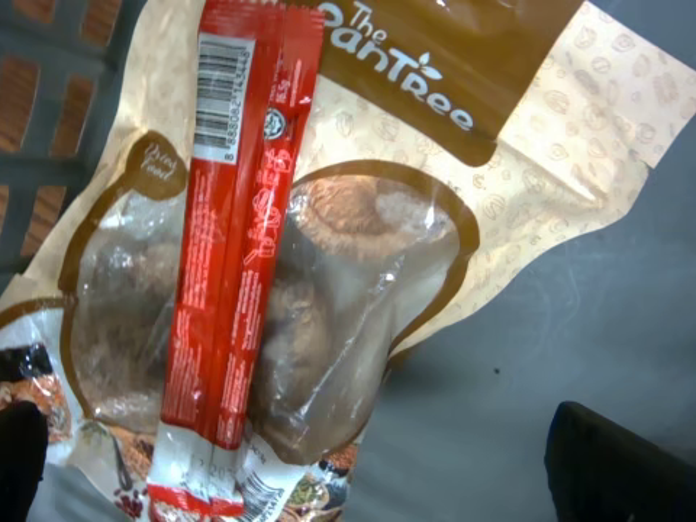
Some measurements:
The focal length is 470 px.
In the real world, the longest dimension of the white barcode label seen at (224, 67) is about 3.1 cm.
